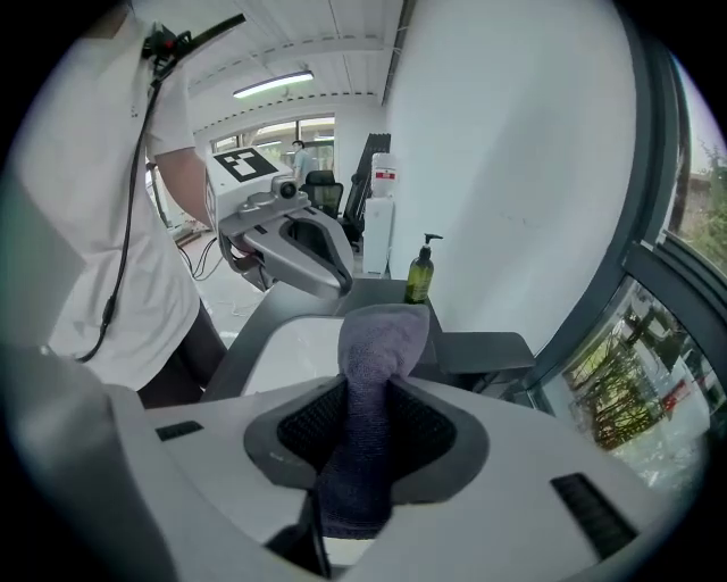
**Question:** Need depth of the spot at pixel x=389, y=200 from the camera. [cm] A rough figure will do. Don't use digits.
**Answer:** One hundred sixty-five centimetres

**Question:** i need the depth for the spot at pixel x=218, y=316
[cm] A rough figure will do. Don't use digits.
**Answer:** One hundred fifty-one centimetres

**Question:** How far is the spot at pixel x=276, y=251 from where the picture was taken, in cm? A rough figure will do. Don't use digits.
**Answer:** Thirteen centimetres

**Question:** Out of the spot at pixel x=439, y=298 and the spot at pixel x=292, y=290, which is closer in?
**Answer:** The spot at pixel x=292, y=290

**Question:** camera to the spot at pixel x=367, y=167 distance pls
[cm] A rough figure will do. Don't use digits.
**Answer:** Two hundred one centimetres

